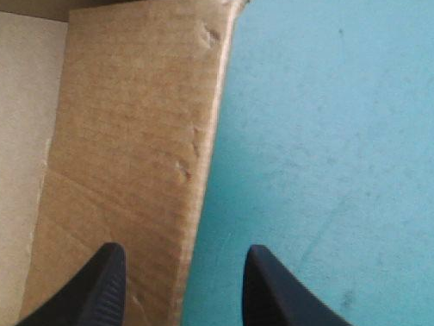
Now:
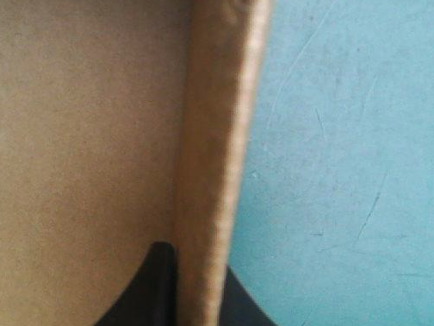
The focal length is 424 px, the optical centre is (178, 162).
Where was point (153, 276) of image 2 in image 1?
on the gripper
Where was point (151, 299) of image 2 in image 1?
on the gripper
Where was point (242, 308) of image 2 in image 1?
on the gripper
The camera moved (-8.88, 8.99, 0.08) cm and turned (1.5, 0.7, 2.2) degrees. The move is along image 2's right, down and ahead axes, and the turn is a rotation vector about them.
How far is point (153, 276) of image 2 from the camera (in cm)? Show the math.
Match in image 1: it moves with the camera, so can't triangulate
Estimated depth: about 9.7 cm
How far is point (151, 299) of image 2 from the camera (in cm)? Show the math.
Match in image 1: it moves with the camera, so can't triangulate
Estimated depth: about 8.7 cm
